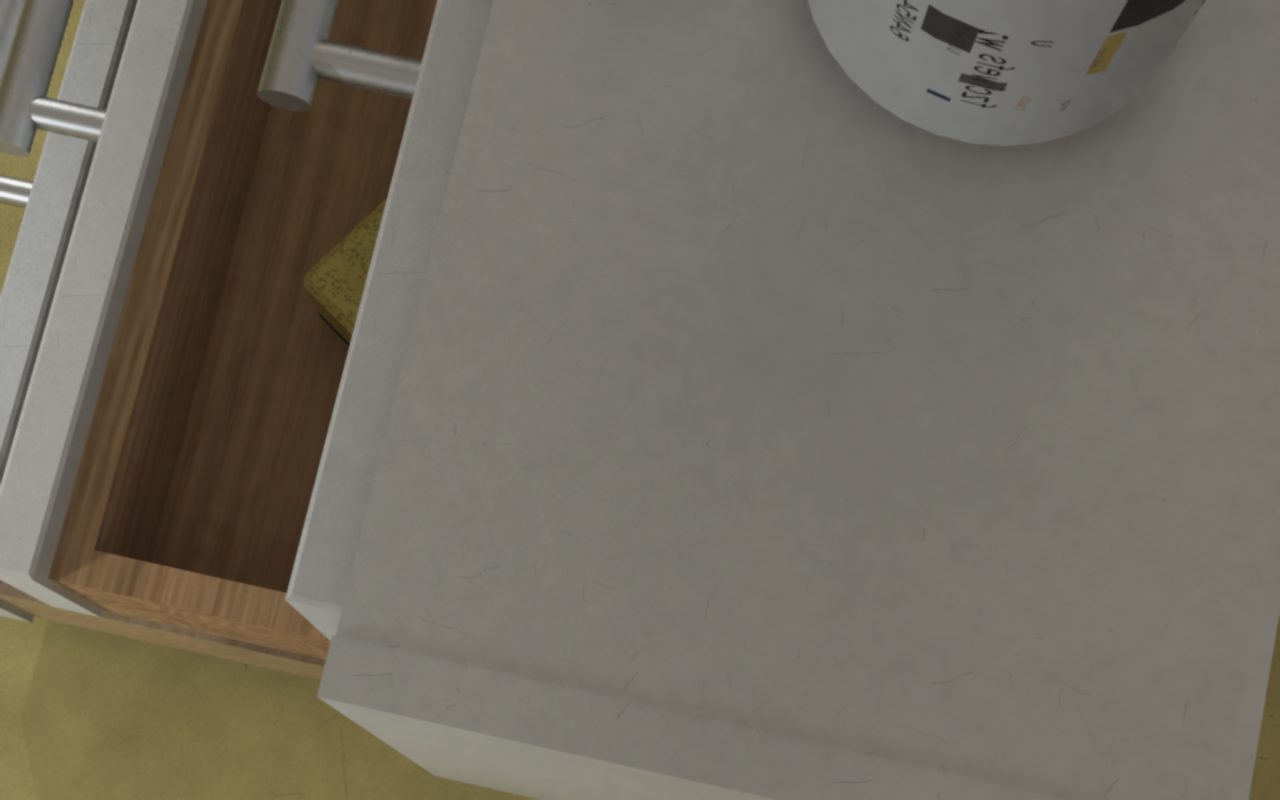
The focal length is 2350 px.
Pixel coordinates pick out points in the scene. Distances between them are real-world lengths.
- the spot at pixel 1080,549 to the spot at pixel 299,115 dist: 26.1 cm
- the spot at pixel 1080,549 distance from viewpoint: 39.8 cm
- line length the spot at pixel 149,374 to the spot at pixel 499,275: 14.1 cm
- real distance the spot at pixel 451,335 to the spot at pixel 1029,53: 11.0 cm
